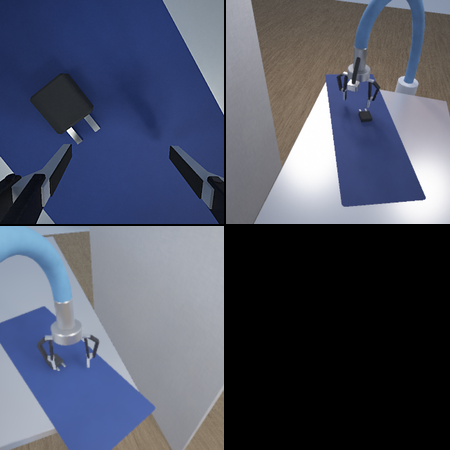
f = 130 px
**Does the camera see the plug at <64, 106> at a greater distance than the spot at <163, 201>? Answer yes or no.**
No.

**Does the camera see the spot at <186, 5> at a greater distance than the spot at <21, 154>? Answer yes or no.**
No.

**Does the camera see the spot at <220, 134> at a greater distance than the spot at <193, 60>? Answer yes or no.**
Yes.

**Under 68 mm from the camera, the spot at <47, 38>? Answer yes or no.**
No.

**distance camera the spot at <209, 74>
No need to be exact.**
122 mm.

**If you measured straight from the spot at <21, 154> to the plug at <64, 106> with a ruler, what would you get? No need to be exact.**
86 mm.

